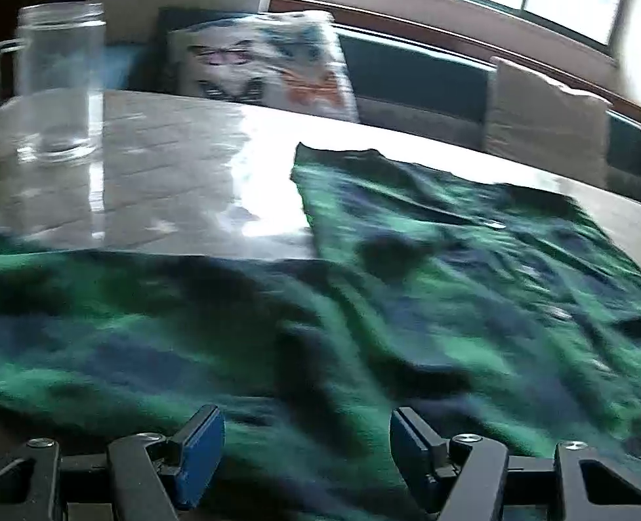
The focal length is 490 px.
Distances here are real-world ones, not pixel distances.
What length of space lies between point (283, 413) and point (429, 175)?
370 mm

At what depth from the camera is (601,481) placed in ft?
0.244

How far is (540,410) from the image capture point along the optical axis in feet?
0.760

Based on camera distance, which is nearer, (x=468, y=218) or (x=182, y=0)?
(x=468, y=218)

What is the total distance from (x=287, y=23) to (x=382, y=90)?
45.8 cm

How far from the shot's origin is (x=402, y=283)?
0.321 metres

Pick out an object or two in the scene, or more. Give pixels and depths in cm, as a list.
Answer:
- tabletop [147,166]: 41.1 cm
- plaid shirt [371,323]: 24.6 cm

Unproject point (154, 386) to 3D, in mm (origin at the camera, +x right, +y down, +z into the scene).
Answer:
(-69, 52, 192)

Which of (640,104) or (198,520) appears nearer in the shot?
(198,520)

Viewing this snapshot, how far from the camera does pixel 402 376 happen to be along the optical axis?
0.228 meters

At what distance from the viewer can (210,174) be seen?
0.417 m

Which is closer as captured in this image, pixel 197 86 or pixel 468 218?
pixel 468 218

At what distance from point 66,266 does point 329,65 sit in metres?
1.569

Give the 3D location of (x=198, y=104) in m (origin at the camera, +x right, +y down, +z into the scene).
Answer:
(-0.159, -0.208, 0.610)

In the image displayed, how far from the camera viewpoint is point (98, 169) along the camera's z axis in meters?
0.389

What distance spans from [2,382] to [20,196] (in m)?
0.211

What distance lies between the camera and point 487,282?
34.9 cm

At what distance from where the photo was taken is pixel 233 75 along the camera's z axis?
151.2 cm
